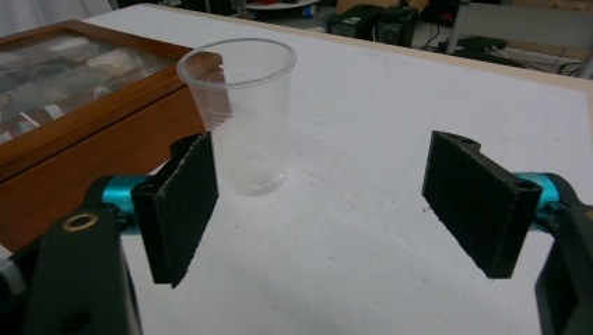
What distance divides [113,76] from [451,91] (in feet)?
1.105

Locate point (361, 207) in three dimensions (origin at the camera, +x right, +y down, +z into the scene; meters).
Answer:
(0.046, 0.028, 0.213)

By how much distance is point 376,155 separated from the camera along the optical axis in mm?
254

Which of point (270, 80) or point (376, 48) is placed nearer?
point (270, 80)

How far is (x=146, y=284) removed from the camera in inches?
6.88

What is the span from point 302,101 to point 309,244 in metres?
0.178

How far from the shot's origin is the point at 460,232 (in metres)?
0.092

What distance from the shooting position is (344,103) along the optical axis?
1.043 ft

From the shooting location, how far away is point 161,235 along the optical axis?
7.2cm

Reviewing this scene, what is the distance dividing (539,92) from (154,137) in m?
0.386

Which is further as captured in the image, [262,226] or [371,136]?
[371,136]

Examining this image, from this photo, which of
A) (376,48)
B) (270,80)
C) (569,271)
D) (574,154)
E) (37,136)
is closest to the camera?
(569,271)

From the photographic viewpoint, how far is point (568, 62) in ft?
6.127

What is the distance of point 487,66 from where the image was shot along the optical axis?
387mm

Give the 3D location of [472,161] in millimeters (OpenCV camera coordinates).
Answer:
(50, -2, 86)

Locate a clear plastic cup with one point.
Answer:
(241,115)

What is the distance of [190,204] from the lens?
0.286 feet

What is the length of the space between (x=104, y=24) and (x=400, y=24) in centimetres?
143.8

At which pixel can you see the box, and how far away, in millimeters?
(86, 133), 193 millimeters
